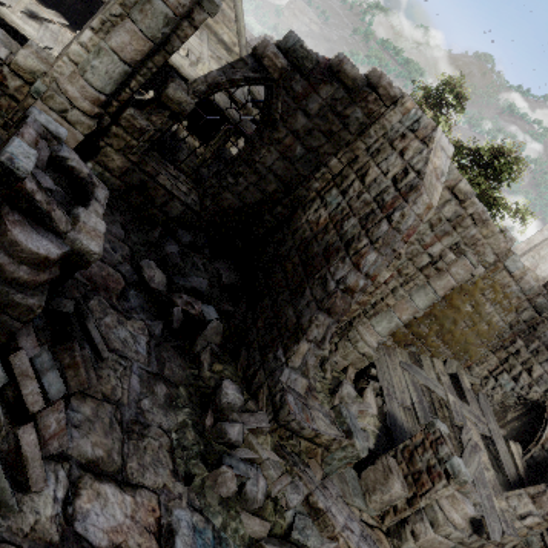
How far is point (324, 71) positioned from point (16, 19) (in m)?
8.79

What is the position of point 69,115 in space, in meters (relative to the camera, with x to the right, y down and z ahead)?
(-3.67, -2.86, 8.49)

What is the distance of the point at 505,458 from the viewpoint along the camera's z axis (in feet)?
48.8

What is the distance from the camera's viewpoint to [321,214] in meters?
10.6

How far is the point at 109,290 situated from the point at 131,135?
344 cm

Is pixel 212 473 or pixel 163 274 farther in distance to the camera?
pixel 163 274

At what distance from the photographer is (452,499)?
34.5ft

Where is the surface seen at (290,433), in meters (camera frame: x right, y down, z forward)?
(0.27, 2.64, 8.56)

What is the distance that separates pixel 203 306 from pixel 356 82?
18.2 ft

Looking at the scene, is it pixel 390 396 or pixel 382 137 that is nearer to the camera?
pixel 382 137

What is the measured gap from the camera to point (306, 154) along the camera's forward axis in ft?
35.5

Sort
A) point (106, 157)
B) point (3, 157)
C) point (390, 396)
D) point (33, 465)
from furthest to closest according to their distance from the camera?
point (390, 396) → point (106, 157) → point (33, 465) → point (3, 157)

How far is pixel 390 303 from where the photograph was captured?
14093 millimetres

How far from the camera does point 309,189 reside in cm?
1118

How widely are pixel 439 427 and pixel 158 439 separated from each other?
264 inches

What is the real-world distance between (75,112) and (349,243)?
18.3 feet

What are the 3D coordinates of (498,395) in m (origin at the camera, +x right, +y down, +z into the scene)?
(7.21, 3.81, 16.46)

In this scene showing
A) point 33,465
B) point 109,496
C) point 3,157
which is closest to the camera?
point 3,157

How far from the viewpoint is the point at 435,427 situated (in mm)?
11172

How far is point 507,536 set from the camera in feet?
42.1

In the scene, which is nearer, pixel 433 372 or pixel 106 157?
pixel 106 157

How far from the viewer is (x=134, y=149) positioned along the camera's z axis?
9882mm

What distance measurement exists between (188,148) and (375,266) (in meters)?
10.6
